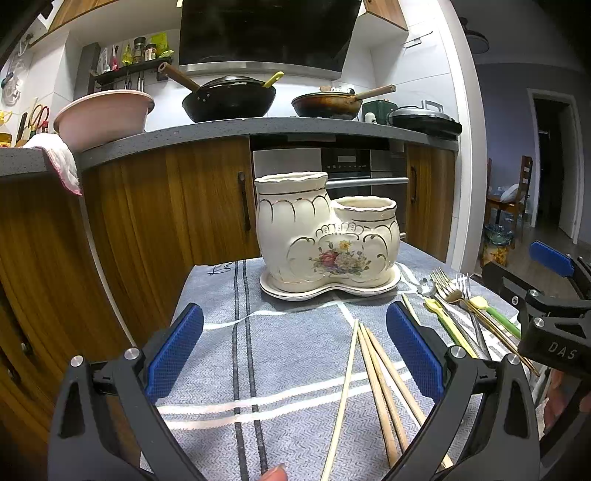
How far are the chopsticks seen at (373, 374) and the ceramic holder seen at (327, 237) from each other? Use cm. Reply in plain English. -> The distance of the chopsticks seen at (373, 374) from the ceramic holder seen at (327, 237) is about 14.7 centimeters.
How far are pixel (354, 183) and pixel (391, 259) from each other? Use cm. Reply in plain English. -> The distance of pixel (354, 183) from pixel (391, 259) is about 45.6 centimeters.
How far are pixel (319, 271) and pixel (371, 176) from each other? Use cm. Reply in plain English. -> The distance of pixel (319, 271) from pixel (371, 176) is about 57.6 centimeters.
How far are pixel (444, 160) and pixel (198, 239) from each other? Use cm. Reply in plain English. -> The distance of pixel (444, 160) from pixel (198, 239) is about 110.2 centimeters.
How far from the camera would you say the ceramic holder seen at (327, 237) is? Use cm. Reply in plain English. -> From where the picture was taken, the ceramic holder seen at (327, 237) is about 24.4 centimeters away.
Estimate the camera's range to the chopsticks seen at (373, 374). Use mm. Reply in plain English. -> The camera sees the chopsticks seen at (373, 374) at a depth of 165 millimeters.
